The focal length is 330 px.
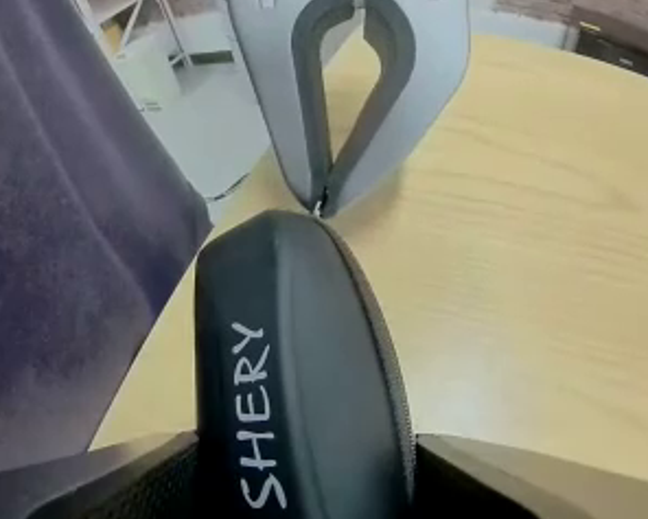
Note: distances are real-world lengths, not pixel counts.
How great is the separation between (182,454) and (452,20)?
0.574 ft

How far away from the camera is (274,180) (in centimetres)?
21.5

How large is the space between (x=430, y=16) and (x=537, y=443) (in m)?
0.172

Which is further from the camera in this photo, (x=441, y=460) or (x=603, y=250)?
(x=603, y=250)

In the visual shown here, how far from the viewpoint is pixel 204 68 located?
80.46 inches

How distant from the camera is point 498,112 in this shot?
239mm

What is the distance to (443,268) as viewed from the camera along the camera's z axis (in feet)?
0.545

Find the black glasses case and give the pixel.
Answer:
(301,425)

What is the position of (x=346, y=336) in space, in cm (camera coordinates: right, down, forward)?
(0.7, 2.4, 10.2)

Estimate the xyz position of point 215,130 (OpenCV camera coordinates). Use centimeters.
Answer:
(-55.4, -67.2, 159.3)

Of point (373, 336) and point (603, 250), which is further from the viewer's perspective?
point (603, 250)

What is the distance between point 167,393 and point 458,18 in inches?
7.88

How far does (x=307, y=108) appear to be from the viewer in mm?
126

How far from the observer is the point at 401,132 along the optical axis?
126 mm

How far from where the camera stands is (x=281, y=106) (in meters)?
0.126

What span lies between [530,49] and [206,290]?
41.9 cm

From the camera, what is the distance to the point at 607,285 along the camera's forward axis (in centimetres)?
14.9

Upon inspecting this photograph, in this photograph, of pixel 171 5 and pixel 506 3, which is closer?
pixel 506 3
